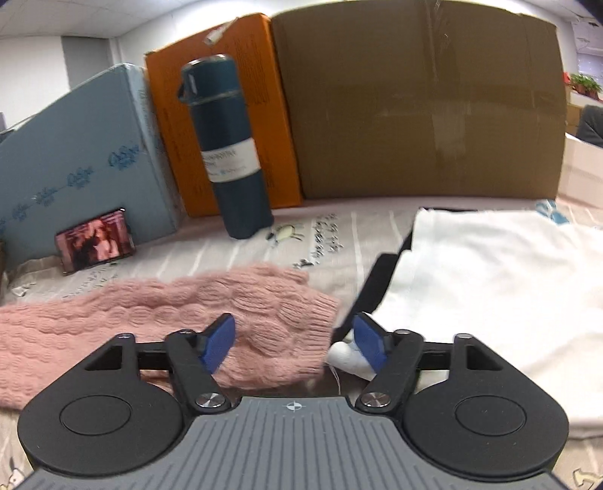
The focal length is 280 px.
Could you estimate how far point <522, 230> is from the camera?
1: 3.8 in
2: 15.0 in
3: 29.6 in
4: 7.6 in
Answer: 4
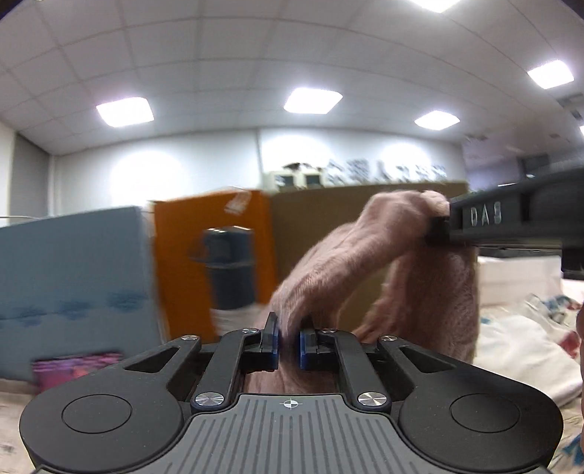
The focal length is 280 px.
Could you estimate how far point <401, 136> is from the camera?
1: 49.5 in
2: 25.6 in
3: 185.5 in
4: 95.8 in
Answer: 3
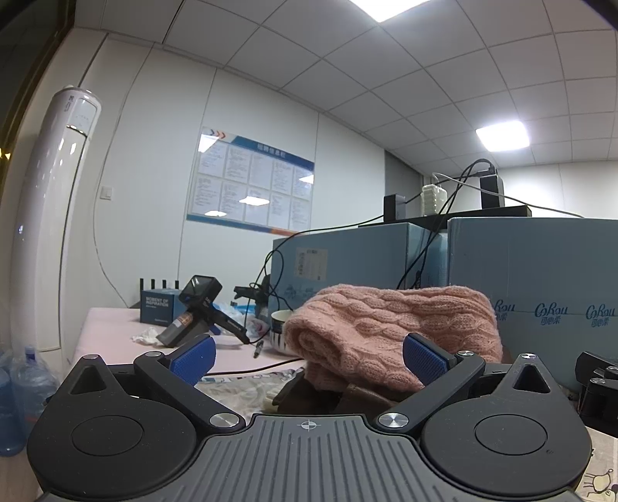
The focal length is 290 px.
Could you estimate how far point <542, 219> is from the camera?
1: 8.5 in
2: 12.4 in
3: 5.9 in
Answer: 2
